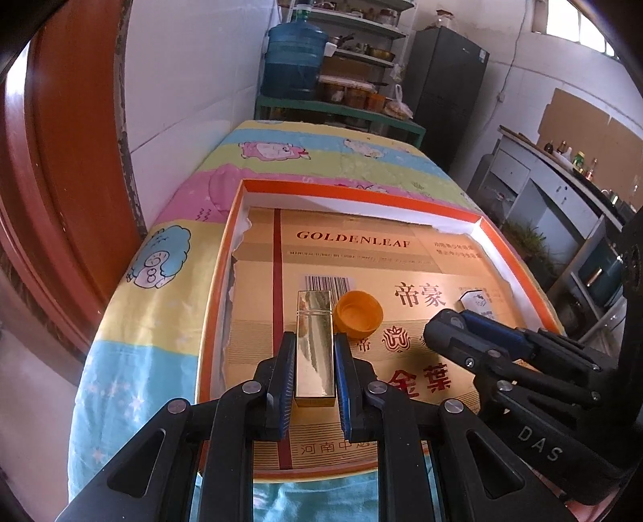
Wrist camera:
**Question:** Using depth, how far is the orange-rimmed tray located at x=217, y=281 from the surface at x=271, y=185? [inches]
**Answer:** Approximately 5.0 in

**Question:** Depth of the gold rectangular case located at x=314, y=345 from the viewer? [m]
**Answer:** Approximately 0.115 m

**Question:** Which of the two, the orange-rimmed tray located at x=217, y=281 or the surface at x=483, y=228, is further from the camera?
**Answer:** The surface at x=483, y=228

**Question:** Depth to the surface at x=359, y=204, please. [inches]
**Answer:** Approximately 9.9 in

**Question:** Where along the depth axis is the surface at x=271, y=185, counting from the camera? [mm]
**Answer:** Approximately 225 mm

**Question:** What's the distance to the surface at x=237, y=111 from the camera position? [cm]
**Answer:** Approximately 55.2 cm

